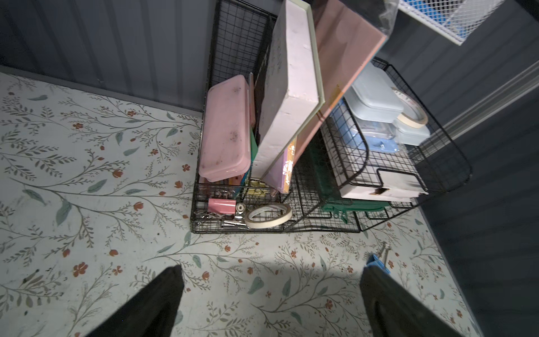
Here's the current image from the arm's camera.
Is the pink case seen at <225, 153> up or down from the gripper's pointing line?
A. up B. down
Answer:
B
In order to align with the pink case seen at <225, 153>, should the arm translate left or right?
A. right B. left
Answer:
B
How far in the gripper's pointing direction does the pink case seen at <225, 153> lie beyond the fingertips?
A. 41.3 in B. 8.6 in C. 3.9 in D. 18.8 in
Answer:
B
